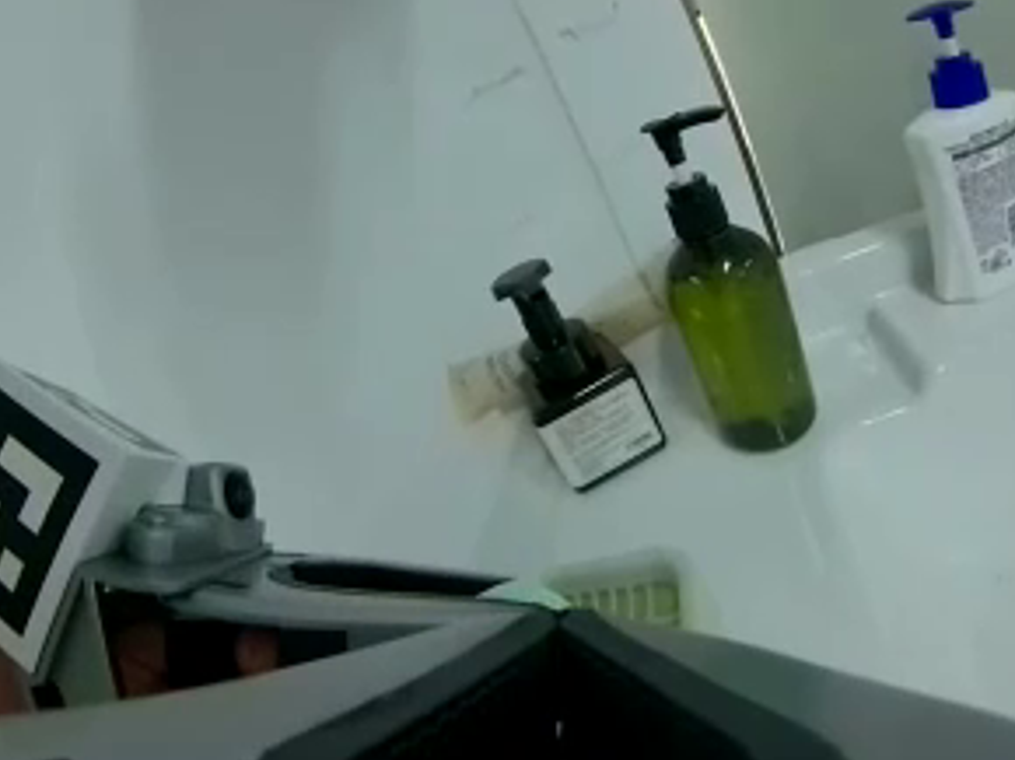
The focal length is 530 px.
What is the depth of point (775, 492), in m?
0.261
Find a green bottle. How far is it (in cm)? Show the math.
Pixel: (726, 299)
Edge pixels: (671, 296), (779, 267)
Size in the image = sqrt((779 - 671)^2 + (296 - 267)^2) = 112 px
Actual size: about 5.4 cm
Distance from the camera = focal length * actual size / size in the image = 530 * 5.4 / 112 = 25.6 cm
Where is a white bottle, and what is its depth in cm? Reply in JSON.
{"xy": [967, 145], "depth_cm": 22.4}
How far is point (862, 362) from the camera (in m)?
0.295
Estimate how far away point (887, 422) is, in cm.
25.8
